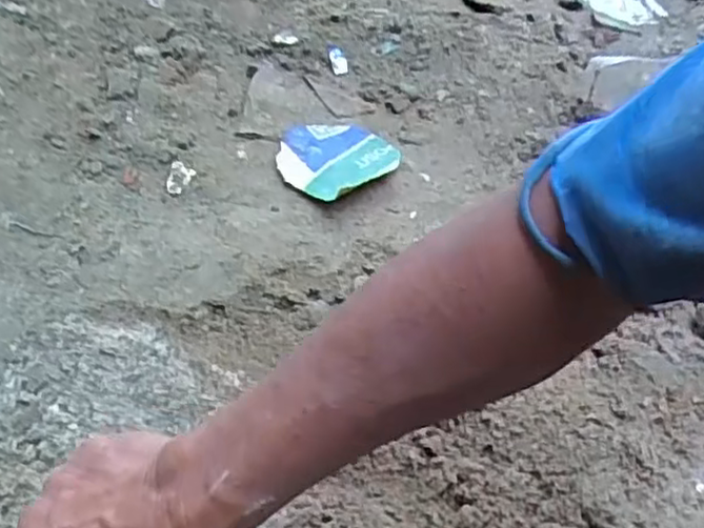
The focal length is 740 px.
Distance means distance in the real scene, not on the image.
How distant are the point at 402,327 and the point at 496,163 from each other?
0.554m

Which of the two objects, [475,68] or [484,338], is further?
[475,68]

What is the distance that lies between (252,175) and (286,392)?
0.461m

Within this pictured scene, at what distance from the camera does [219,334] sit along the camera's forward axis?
631mm

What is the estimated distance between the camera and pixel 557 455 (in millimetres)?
555

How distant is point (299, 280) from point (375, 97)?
320 millimetres

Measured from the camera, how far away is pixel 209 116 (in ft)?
2.661

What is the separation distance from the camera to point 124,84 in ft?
2.709

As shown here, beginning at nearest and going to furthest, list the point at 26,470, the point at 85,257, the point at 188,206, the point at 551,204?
1. the point at 551,204
2. the point at 26,470
3. the point at 85,257
4. the point at 188,206

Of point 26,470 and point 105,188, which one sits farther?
point 105,188

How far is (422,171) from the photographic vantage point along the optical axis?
0.771 m

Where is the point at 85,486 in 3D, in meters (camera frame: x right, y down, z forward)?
(-0.132, 0.110, 0.369)

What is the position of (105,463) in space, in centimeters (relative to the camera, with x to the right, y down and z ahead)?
(-12.4, 10.1, 37.7)

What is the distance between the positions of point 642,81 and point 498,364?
0.701m

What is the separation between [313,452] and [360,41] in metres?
0.726

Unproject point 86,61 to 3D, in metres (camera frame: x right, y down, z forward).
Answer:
(-0.300, -0.229, 0.844)

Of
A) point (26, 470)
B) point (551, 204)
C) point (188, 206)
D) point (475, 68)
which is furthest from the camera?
point (475, 68)

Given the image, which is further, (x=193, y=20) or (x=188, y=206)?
(x=193, y=20)

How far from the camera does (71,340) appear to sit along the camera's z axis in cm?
62.3

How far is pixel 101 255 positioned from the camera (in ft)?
2.158

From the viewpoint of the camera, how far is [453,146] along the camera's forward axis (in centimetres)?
82.8

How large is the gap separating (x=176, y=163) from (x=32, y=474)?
333 millimetres

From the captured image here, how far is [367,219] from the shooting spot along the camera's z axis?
0.705 meters
